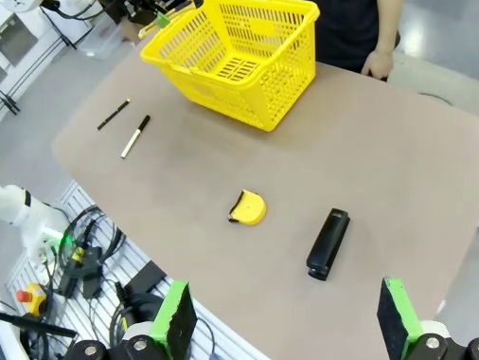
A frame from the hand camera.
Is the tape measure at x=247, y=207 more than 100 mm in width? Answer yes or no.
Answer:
No
